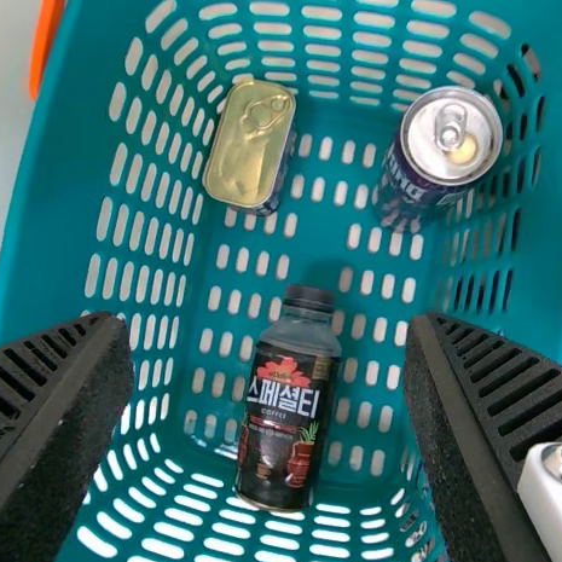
> Would you mind estimating how wide the pull-tab tin is? Measure in centimeters. Leave out the unit.
5.9
> What is the distance between the camera and the beverage can? Measure in centimeters. Leave out the unit.
25.4
> How wide does the coffee bottle measure? Measure in centimeters. Leave out the unit.
6.0
> Can u tell how long the coffee bottle is
Measure in centimeters. Leave out the unit.
16.2
> What is the length of the pull-tab tin at its widest or tallest, whichever is longer? Measure in centimeters. Leave out the unit.
10.2
